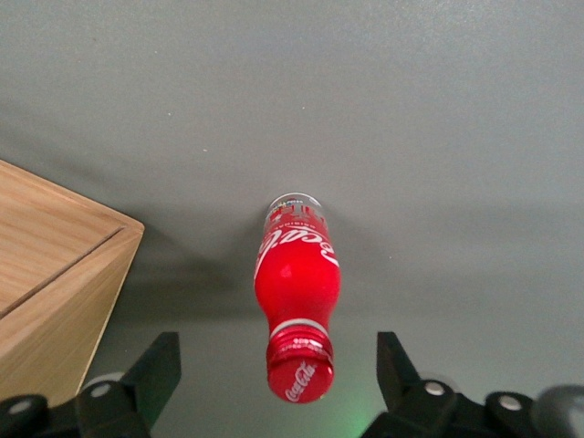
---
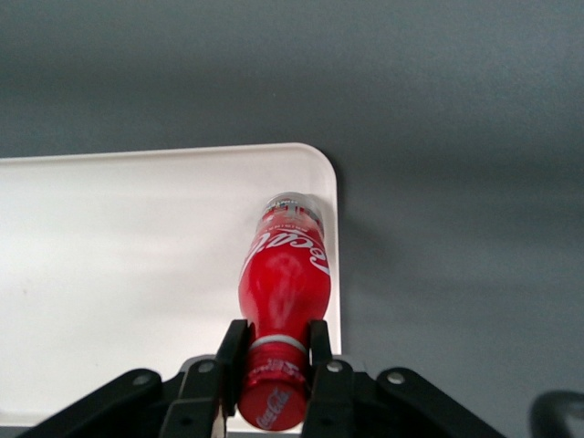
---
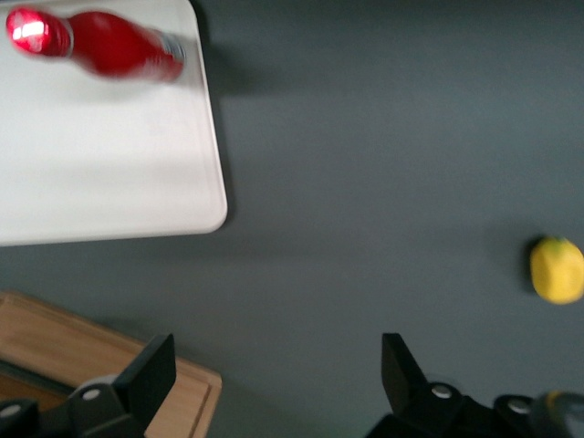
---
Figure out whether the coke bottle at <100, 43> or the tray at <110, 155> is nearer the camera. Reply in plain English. The coke bottle sits closer.
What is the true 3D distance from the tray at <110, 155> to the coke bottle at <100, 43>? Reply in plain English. About 21.0 cm apart.
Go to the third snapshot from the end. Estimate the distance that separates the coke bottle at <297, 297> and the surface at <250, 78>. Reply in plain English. About 17.9 cm apart.
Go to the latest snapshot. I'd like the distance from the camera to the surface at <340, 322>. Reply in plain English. Somewhere near 48.6 cm.
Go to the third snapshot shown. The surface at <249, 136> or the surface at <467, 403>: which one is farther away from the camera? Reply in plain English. The farther one is the surface at <249, 136>.
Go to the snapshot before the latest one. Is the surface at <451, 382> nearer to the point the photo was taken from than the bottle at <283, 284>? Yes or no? no
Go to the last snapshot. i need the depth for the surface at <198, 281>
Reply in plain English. Roughly 47.5 cm from the viewpoint.
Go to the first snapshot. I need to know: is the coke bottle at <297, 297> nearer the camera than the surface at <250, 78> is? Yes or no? yes
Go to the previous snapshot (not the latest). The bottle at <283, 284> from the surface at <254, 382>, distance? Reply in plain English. approx 5.6 cm
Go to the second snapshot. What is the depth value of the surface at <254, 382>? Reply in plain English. I'd estimate 11.9 cm.
